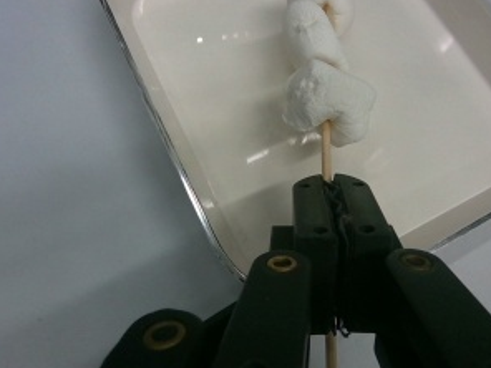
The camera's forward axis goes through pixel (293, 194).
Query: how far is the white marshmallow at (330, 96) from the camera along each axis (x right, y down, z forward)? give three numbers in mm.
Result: (10, -25, 93)
